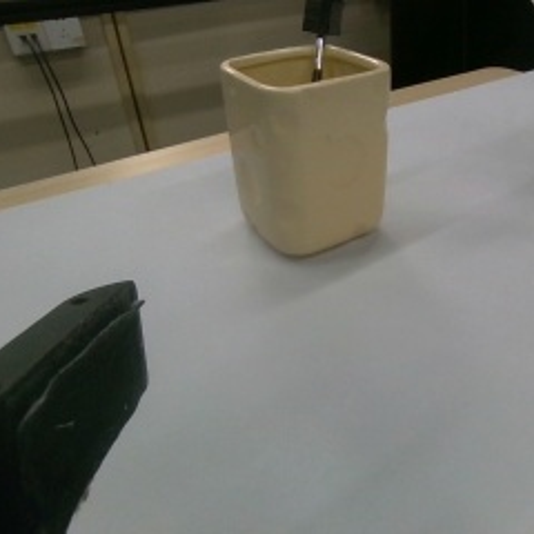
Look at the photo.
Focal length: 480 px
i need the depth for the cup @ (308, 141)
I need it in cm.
Approximately 25.9cm.
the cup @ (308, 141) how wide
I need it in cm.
Approximately 9.5cm.
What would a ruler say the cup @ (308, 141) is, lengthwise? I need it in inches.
Approximately 5.4in.
